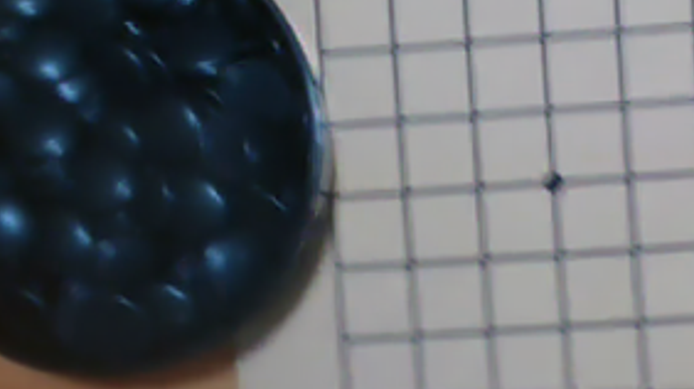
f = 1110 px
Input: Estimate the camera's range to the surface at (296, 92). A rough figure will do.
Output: Maybe 32 cm.
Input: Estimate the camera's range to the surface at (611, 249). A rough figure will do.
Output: Maybe 35 cm.
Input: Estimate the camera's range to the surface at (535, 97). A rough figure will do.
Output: Maybe 35 cm.
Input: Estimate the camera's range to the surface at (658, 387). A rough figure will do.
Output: Maybe 34 cm.
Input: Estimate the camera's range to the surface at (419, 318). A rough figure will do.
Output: Maybe 35 cm.
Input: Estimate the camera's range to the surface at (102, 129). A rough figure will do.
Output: Maybe 33 cm.
